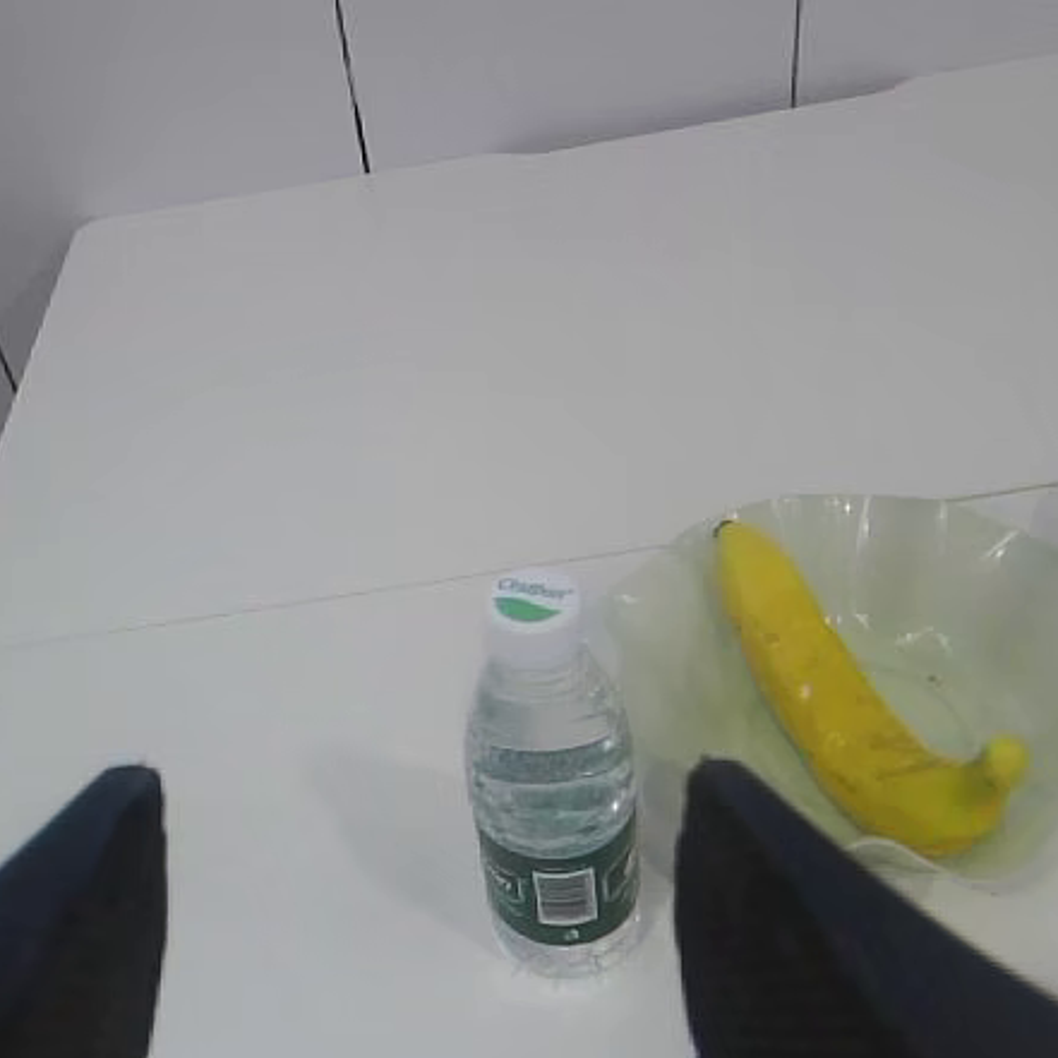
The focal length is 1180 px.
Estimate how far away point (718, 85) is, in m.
1.023
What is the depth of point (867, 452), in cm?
66.0
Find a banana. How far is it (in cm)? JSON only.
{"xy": [828, 694], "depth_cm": 49.6}
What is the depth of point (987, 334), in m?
0.726
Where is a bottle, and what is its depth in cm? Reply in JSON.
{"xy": [552, 802], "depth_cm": 38.9}
